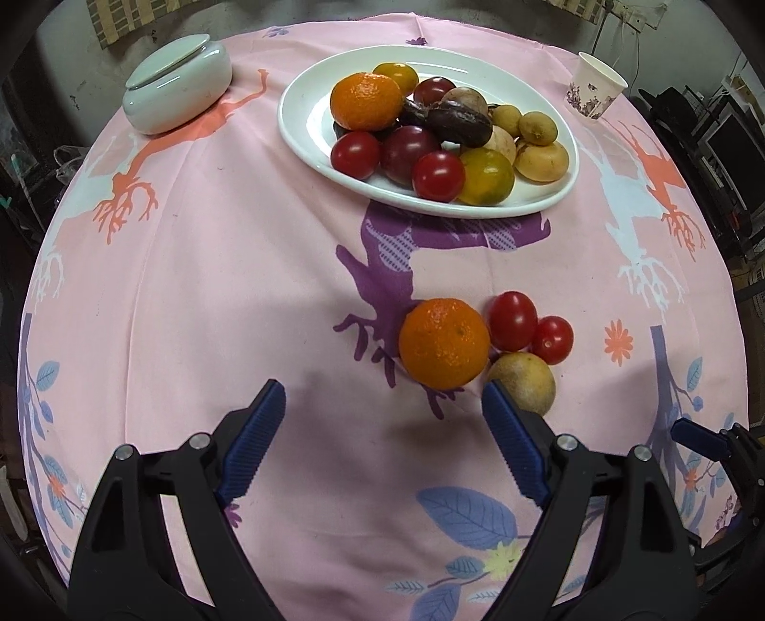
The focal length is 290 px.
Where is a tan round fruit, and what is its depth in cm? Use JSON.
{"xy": [524, 388], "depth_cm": 12.9}
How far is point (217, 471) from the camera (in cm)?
6.3
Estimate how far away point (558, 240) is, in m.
0.190
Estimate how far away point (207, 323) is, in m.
0.157
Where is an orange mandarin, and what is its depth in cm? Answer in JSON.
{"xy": [444, 342], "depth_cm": 12.8}
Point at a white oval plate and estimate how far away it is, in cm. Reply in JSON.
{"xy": [305, 115], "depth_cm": 20.0}
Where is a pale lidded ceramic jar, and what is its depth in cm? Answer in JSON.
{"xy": [177, 91], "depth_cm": 18.0}
